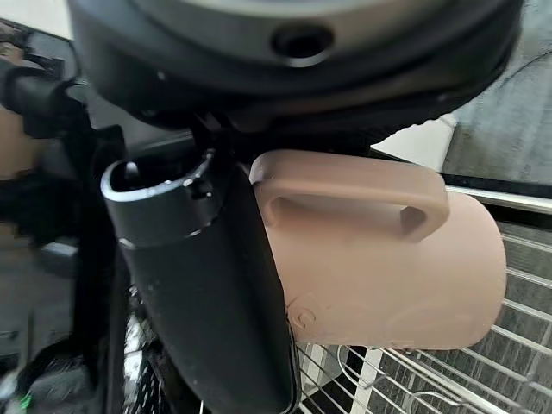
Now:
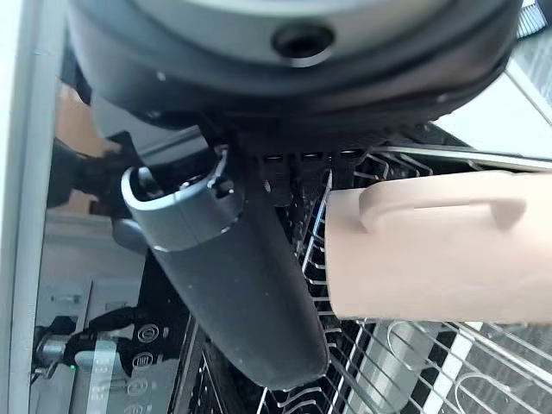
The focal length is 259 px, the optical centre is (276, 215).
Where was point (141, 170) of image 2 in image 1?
on the gripper
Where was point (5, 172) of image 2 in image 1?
out of view
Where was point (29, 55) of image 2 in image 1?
out of view
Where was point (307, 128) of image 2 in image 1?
on the gripper
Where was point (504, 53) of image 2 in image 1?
on the gripper
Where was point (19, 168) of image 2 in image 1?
out of view
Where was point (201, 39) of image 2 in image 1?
on the gripper
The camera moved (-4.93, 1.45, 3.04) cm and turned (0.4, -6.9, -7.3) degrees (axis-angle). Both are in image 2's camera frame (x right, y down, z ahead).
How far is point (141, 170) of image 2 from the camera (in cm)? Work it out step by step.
In image 1: it moves with the camera, so can't triangulate
Estimated depth: about 6.4 cm
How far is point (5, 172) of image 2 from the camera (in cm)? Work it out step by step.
In image 1: out of view, so can't triangulate
Estimated depth: about 12.7 cm
